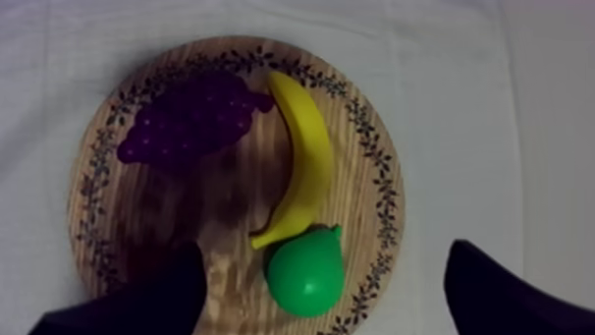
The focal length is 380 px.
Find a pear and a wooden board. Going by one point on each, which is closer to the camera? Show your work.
Pear: at (307, 272), depth: about 28.7 cm
Wooden board: at (87, 196), depth: about 25.2 cm
Compare the depths: 25.2 < 28.7
Answer: wooden board
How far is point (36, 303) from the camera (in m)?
0.23
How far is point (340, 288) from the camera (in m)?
0.30
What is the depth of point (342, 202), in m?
0.35
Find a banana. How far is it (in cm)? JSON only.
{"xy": [303, 167], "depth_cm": 30.6}
